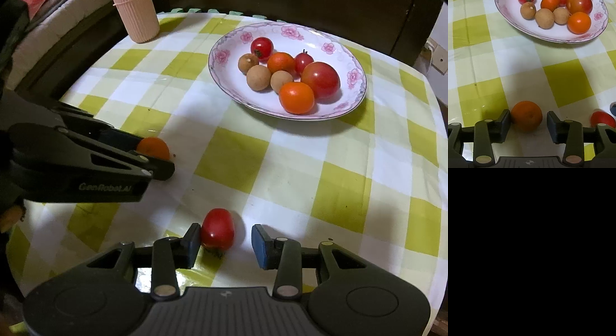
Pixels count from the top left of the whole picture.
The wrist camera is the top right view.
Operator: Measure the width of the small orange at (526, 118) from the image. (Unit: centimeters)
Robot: 3.1 cm
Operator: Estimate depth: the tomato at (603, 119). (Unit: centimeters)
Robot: 15.9 cm
